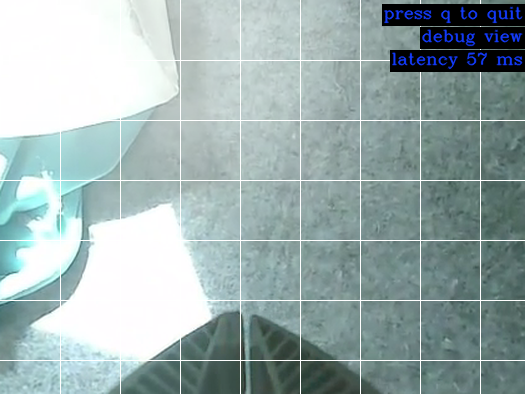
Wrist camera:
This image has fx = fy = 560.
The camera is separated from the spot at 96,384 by 276 mm.
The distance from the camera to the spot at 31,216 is 262 mm.
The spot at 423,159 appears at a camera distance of 269 mm.
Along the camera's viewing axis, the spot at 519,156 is 265 mm out.
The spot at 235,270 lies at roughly 273 mm from the camera.
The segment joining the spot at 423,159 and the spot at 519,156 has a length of 44 mm.
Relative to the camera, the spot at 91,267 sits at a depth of 279 mm.
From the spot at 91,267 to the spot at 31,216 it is 38 mm.
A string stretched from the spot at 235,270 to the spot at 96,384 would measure 90 mm.
